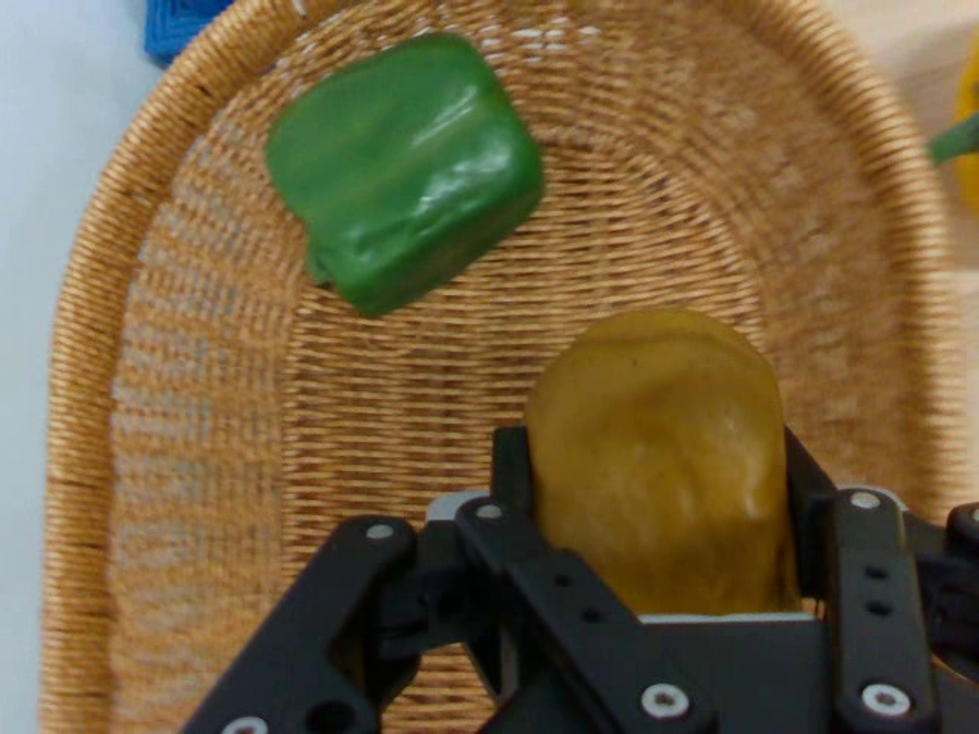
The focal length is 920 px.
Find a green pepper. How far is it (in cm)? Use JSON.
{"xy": [406, 168], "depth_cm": 27.4}
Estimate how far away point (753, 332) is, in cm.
29.5
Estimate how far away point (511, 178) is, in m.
0.277
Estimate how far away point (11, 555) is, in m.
0.429
